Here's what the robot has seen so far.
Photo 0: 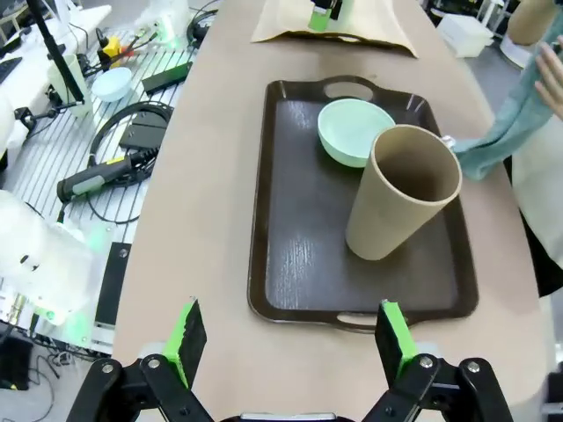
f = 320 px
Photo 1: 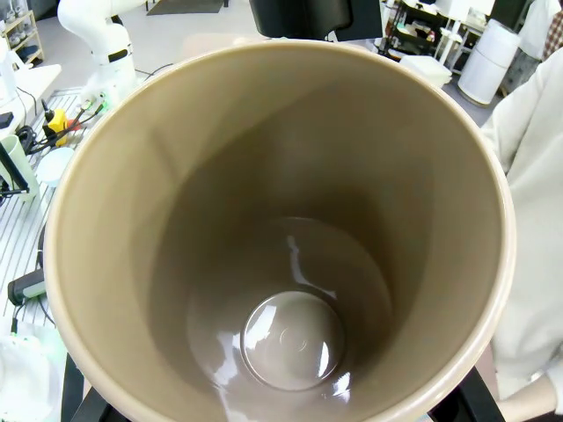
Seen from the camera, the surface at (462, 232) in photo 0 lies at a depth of 39 cm.
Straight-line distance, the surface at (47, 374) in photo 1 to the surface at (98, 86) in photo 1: 74 cm.
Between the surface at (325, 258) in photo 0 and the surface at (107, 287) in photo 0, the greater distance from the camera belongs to the surface at (107, 287) in photo 0.
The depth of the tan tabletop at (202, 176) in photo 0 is 44 cm.
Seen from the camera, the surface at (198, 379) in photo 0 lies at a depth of 31 cm.
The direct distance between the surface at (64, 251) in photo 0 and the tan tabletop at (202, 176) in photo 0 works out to 26 cm.
